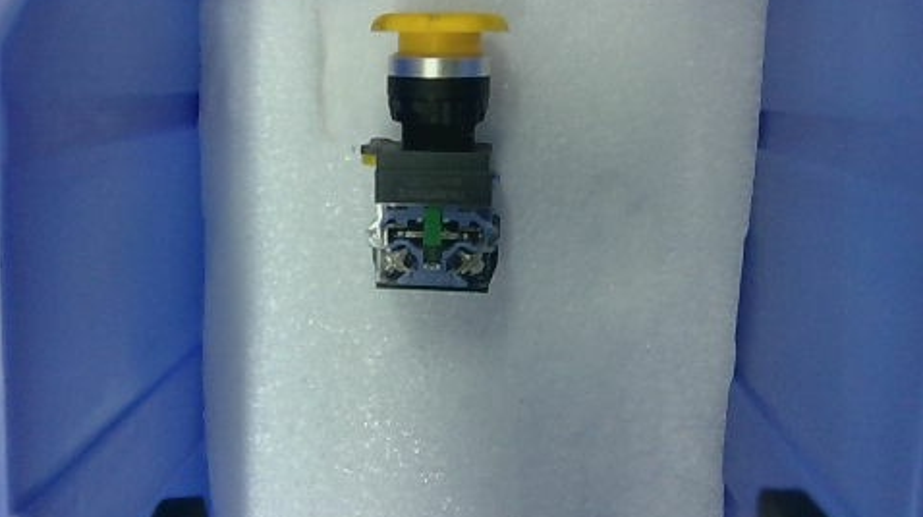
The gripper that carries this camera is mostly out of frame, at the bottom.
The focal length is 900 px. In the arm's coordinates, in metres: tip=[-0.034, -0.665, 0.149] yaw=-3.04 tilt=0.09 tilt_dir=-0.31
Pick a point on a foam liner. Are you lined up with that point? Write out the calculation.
Foam liner: pixel (452, 471)
Where the gripper would land: (479, 344)
Offset right in the image: about -0.009 m
Offset up in the image: about -0.042 m
Image right, in the arm's axes = (cos(yaw), sin(yaw)) = (cos(-3.04), sin(-3.04)) = (-0.995, -0.101)
Image up, in the arm's axes = (-sin(yaw), cos(yaw)) = (0.101, -0.995)
Move = offset right * image right + offset up * image up = -0.009 * (-0.995, -0.101) + (-0.042) * (0.101, -0.995) = (0.005, 0.043) m
Goal = tip + move = (-0.034, -0.665) + (0.005, 0.043) = (-0.029, -0.622) m
Distance to move = sqrt(0.005^2 + 0.043^2) = 0.043 m
Lined up (within 0.02 m)? 0.043 >= 0.02, so no
